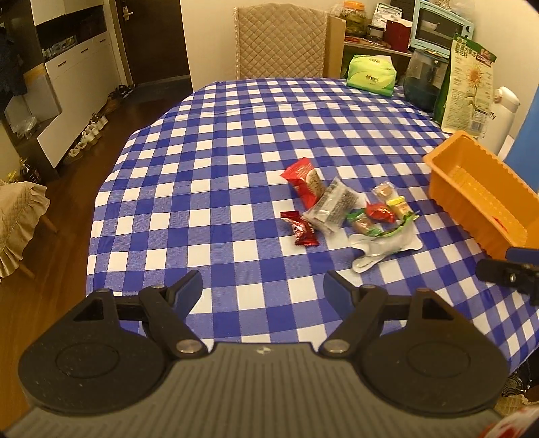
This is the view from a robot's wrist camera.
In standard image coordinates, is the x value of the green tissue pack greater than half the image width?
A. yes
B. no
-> A
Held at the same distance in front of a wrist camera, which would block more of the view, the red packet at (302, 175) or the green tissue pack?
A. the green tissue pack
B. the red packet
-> A
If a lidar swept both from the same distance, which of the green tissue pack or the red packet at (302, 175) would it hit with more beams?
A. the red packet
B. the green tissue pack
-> B
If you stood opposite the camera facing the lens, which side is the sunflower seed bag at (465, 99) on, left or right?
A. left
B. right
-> A
